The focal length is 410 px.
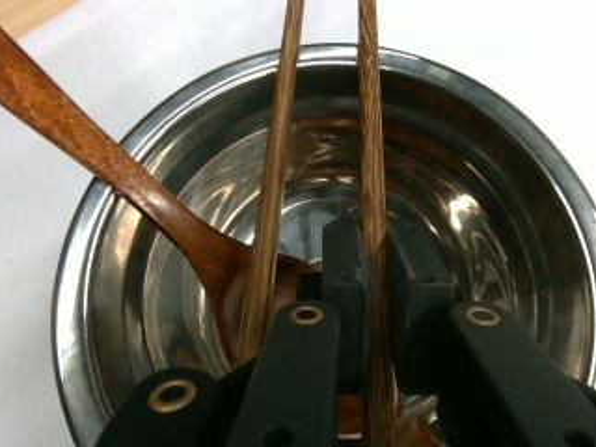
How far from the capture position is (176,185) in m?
0.122

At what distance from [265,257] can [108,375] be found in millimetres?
48

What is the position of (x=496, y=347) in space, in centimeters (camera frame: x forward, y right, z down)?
(6.2, 3.2, 2.0)

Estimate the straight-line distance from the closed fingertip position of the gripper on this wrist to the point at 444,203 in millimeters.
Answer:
37

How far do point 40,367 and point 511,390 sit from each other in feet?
0.491

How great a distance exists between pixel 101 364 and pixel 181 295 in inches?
0.92

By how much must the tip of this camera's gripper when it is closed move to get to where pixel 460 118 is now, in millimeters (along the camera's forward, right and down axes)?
(5, 29, -39)

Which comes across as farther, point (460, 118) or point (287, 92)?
point (460, 118)

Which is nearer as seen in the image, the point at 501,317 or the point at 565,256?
the point at 501,317

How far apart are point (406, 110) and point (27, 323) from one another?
0.480 feet

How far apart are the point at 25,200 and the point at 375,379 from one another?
0.151 m

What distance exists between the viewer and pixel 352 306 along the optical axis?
0.079 meters

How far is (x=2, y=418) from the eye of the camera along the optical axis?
139 millimetres

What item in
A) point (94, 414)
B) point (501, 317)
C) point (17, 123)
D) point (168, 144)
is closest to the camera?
point (501, 317)

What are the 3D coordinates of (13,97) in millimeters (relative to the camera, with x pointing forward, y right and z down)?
(99, -66, -29)

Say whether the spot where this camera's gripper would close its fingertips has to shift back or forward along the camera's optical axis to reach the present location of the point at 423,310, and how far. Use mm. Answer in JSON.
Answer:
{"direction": "back", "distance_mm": 36}

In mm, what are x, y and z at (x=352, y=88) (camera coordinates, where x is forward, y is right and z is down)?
(106, 15, -36)

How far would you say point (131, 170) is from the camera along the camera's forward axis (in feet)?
0.344

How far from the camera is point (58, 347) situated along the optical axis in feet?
0.314

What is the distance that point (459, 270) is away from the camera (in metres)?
0.122

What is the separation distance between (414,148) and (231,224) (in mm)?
63

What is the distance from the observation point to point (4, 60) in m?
0.099

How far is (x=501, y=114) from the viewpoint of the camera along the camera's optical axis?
0.364 ft

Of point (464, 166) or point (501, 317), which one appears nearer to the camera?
point (501, 317)

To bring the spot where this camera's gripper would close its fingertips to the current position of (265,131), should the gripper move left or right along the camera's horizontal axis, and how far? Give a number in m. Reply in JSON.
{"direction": "left", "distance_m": 0.029}

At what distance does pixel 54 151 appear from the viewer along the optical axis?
6.75 inches

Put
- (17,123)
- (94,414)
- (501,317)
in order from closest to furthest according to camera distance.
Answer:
(501,317) < (94,414) < (17,123)
